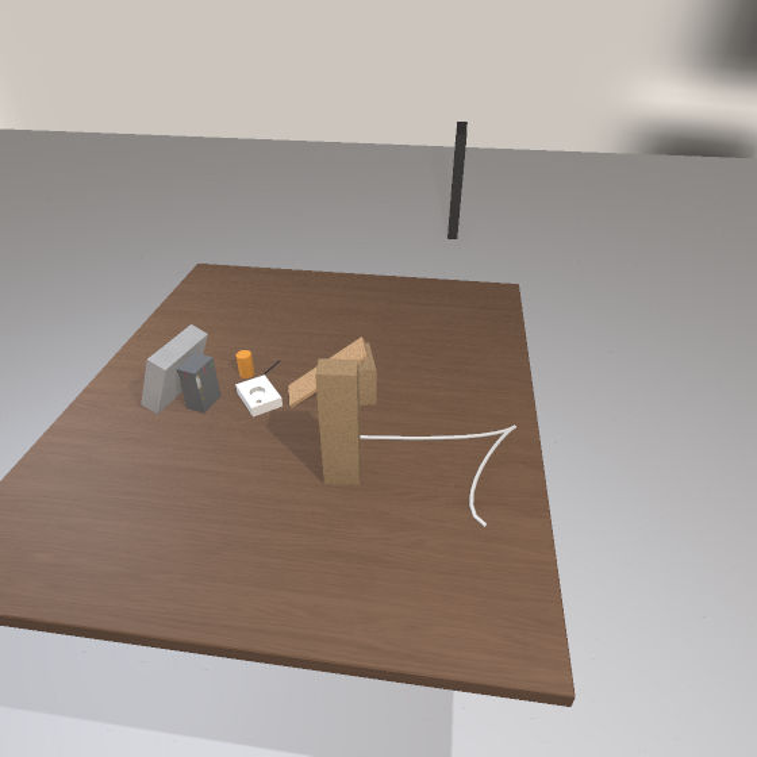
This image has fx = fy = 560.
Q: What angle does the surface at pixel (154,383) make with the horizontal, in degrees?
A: 89
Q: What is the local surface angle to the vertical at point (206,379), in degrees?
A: 0
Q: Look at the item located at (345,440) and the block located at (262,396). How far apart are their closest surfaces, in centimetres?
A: 19.0
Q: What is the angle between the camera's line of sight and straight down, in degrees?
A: 53
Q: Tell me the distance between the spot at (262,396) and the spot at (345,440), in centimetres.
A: 27.9
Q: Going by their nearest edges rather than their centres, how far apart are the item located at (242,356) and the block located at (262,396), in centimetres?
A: 3.4
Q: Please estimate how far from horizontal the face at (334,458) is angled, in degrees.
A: 90
